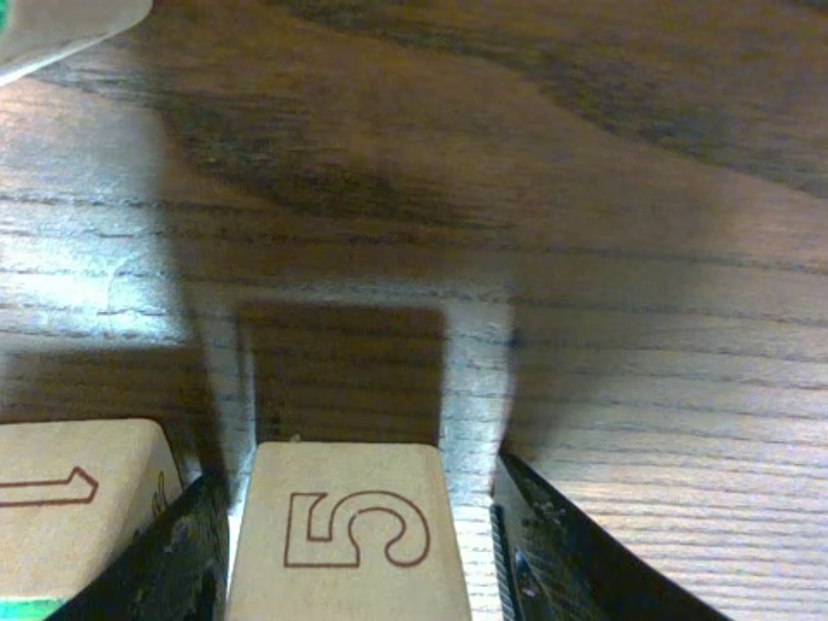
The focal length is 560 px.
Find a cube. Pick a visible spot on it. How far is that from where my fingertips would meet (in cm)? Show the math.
Where the fingertips would meet: pixel (341, 513), depth ~ 9.5 cm
Cube: pixel (345, 549), depth ~ 7.3 cm
Ahead = object depth - fingertip depth = 7.3 - 9.5 = -2.2 cm
Right of the fingertips ~ 0.1 cm
Down from the fingertips ~ -0.3 cm
Distance = sqrt(ahead**2 + right**2 + down**2) = sqrt((-2.2)**2 + 0.1**2 + (-0.3)**2) = 2.2 cm
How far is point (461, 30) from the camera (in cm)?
6.2
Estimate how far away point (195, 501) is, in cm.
8.1
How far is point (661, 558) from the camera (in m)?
0.107
